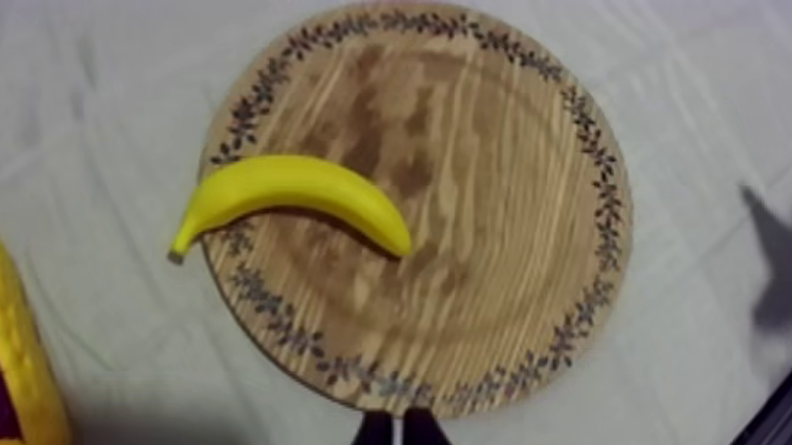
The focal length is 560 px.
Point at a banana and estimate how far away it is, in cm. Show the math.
Position in the image: (268, 180)
Endpoints: (187, 209), (393, 204)
Apparent size = √((393 − 187)² + (209 − 204)²) = 206 px
Physical size ≈ 12.2 cm
Distance from the camera = focal length × physical size / apparent size = 560 × 12.2 / 206 = 33.2 cm
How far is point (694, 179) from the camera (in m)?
0.40
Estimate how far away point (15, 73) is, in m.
0.35
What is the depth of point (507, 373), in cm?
34.0
